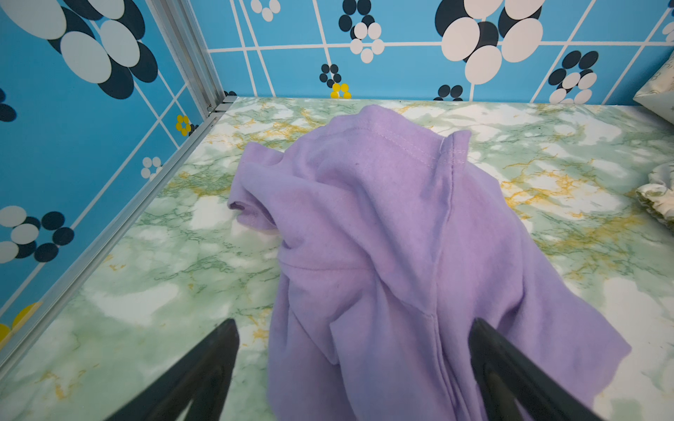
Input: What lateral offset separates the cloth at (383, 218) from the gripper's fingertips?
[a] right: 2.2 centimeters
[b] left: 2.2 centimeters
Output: a
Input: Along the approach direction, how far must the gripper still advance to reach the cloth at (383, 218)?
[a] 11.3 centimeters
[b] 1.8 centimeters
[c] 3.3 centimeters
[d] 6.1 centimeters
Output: d
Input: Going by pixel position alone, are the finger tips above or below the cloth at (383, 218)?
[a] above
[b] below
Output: b
